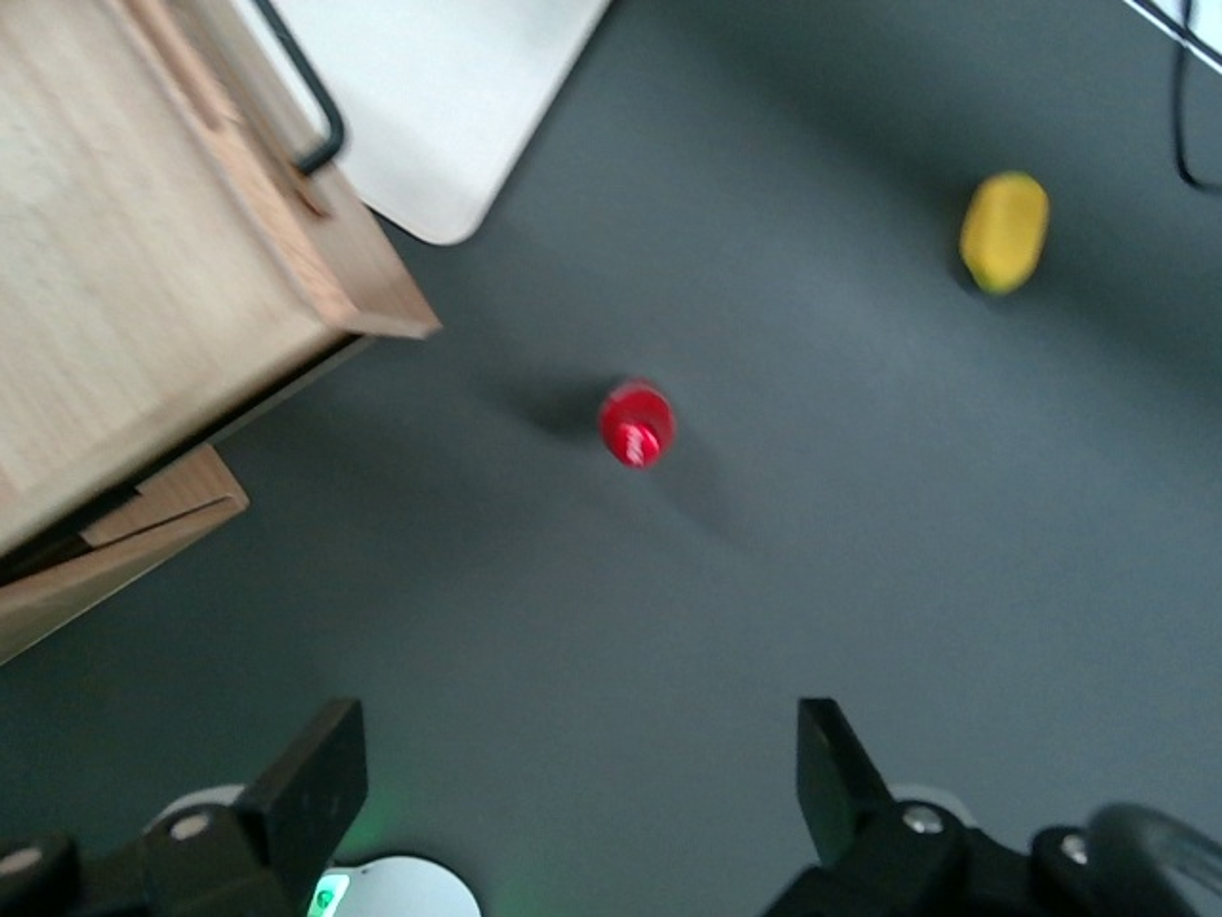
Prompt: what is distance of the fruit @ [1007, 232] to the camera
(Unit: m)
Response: 0.555 m

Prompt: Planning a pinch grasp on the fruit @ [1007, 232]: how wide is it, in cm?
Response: 6.2 cm

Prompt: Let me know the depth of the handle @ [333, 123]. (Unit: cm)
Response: 34.0 cm

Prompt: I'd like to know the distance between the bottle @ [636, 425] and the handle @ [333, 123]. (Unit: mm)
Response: 229 mm

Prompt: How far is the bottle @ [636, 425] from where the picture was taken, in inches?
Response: 17.9 in

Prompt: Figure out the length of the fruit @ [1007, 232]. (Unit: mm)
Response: 90 mm

